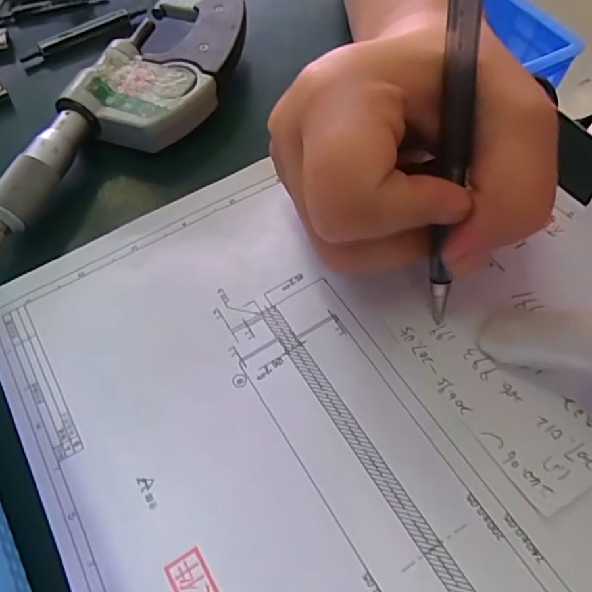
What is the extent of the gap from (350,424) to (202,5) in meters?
0.20

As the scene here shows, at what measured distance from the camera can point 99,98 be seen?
0.21 metres

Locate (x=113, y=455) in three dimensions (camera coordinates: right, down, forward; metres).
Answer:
(-0.057, 0.049, 0.160)

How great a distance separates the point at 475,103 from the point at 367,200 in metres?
0.05

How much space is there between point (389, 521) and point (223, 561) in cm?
4.8

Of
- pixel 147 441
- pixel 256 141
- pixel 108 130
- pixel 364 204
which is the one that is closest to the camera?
pixel 364 204

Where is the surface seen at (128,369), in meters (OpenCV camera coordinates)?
(-0.056, 0.024, 0.172)

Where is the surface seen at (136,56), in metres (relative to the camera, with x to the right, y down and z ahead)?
(-0.070, -0.105, 0.220)

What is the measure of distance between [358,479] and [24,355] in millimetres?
116

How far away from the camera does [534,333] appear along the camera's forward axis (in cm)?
16.5

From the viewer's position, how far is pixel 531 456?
16.2 centimetres

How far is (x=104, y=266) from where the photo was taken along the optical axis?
0.19 metres

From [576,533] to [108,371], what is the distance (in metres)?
0.14

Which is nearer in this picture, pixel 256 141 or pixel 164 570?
pixel 164 570

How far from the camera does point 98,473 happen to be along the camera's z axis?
157mm

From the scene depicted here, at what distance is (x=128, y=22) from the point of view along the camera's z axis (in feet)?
0.85

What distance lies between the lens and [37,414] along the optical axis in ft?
0.54

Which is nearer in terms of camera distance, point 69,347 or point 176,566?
point 176,566

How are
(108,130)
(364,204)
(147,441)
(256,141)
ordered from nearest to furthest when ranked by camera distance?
(364,204)
(147,441)
(108,130)
(256,141)

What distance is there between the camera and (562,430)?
0.17m

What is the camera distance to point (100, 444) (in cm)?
16.1

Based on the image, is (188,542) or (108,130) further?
(108,130)

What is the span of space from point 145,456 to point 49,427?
0.108 ft
